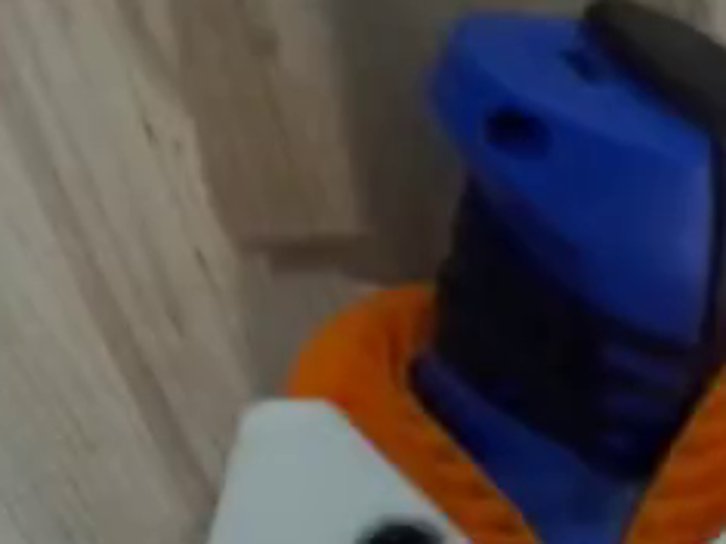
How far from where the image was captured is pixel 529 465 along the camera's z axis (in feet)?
0.57

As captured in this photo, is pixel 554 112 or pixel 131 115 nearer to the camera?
pixel 554 112

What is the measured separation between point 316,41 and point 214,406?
0.08m

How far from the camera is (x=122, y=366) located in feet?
0.72

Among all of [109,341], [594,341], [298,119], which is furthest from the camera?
[109,341]

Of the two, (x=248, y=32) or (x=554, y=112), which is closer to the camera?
(x=554, y=112)

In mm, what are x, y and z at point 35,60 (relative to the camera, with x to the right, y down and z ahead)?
(-50, -33, 188)

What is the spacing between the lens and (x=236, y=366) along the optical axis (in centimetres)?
22.1

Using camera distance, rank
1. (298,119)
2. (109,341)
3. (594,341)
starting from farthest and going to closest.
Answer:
(109,341) → (298,119) → (594,341)

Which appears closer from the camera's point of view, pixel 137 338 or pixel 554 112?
pixel 554 112

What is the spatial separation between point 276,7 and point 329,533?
8.5 centimetres

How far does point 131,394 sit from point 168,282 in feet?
0.09

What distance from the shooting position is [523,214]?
0.17 m

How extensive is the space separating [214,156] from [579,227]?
0.215 feet

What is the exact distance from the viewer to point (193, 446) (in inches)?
9.09

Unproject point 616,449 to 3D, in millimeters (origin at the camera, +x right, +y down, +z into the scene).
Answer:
(39, 28, 173)

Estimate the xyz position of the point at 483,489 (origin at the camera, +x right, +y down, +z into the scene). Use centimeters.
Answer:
(1.6, 3.0, 15.3)

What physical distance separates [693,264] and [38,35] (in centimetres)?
10.8

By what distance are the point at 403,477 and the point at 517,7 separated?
0.08 m

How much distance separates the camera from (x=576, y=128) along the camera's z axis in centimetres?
16.2

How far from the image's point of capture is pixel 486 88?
16.4cm

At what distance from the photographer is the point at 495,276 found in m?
0.17

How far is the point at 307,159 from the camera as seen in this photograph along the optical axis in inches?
7.78
